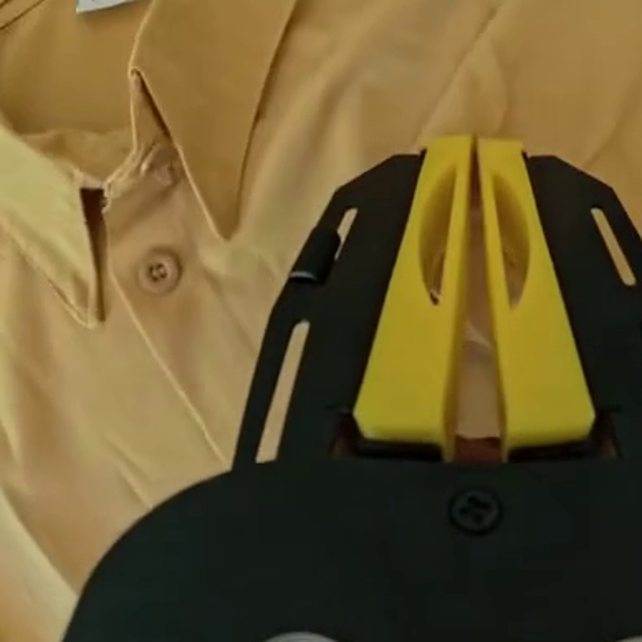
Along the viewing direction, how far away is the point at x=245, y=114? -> Looks like 19.9 cm.
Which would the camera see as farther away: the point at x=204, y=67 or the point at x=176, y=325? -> The point at x=176, y=325 is farther.
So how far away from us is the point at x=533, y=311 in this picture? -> I'd estimate 7.5 cm.
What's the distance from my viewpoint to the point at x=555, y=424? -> The point at x=555, y=424 sits about 6.4 cm away.
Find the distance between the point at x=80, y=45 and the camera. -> That's 21.4 cm.
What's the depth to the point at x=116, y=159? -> Maybe 19.9 cm.
